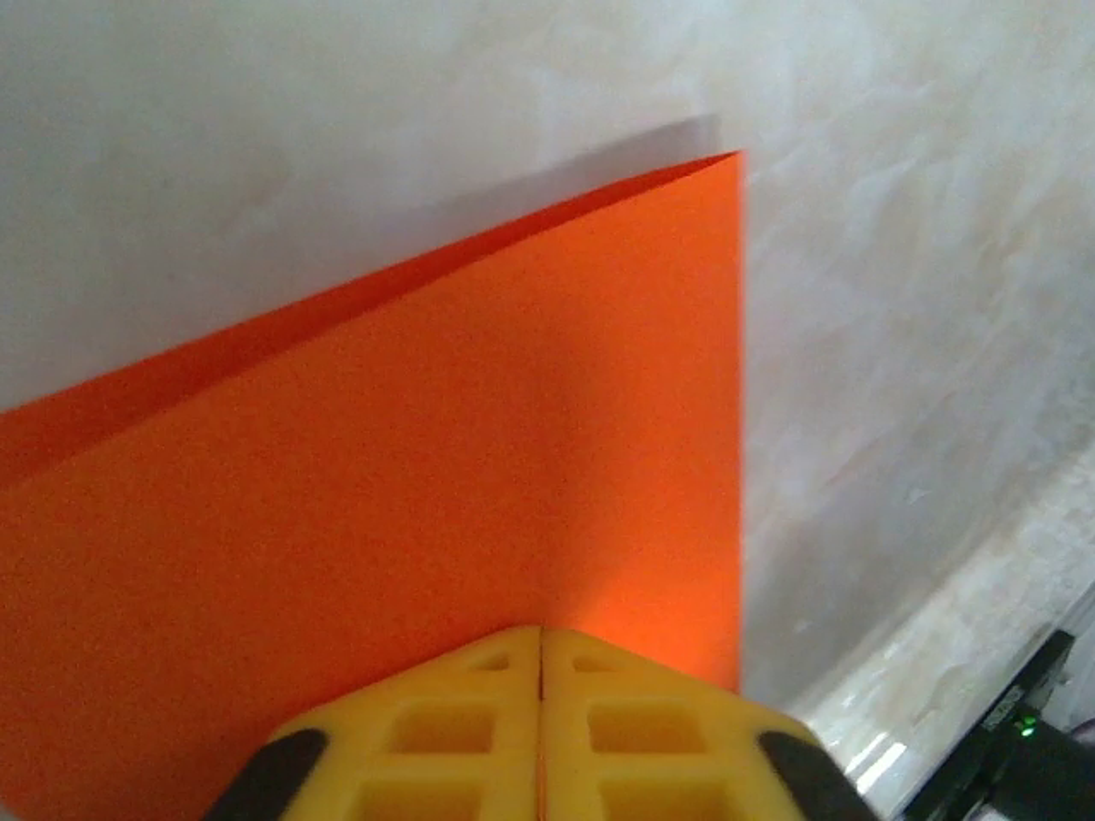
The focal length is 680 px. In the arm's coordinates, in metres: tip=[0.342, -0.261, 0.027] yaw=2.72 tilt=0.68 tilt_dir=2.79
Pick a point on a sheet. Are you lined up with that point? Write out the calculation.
Sheet: pixel (428, 462)
Spot straight below the gripper: (498, 622)
Offset right in the picture ≈ -0.013 m
Offset up in the picture ≈ 0.034 m
Picture right, in the arm's axes = (cos(yaw), sin(yaw)) = (cos(2.72), sin(2.72)) = (-0.912, 0.409)
Picture up, in the arm's axes = (-sin(yaw), cos(yaw)) = (-0.409, -0.912)
Move = offset right * picture right + offset up * picture up = -0.013 * (-0.912, 0.409) + 0.034 * (-0.409, -0.912) = (-0.002, -0.036) m
New position = tip + move = (0.342, -0.261) + (-0.002, -0.036) = (0.340, -0.297) m
Length of the move = sqrt((-0.002)^2 + (-0.036)^2) = 0.036 m
Lined up (within 0.02 m)? 0.036 >= 0.02, so no
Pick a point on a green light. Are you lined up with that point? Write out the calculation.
Green light: pixel (1027, 727)
Spot straight below the gripper: (498, 622)
Offset right in the picture ≈ 0.357 m
Offset up in the picture ≈ -0.254 m
Picture right, in the arm's axes = (cos(yaw), sin(yaw)) = (cos(2.72), sin(2.72)) = (-0.912, 0.409)
Picture up, in the arm's axes = (-sin(yaw), cos(yaw)) = (-0.409, -0.912)
Move = offset right * picture right + offset up * picture up = 0.357 * (-0.912, 0.409) + (-0.254) * (-0.409, -0.912) = (-0.222, 0.378) m
New position = tip + move = (0.342, -0.261) + (-0.222, 0.378) = (0.120, 0.117) m
Length of the move = sqrt((-0.222)^2 + 0.378^2) = 0.438 m
Lined up (within 0.02 m)? 0.438 >= 0.02, so no
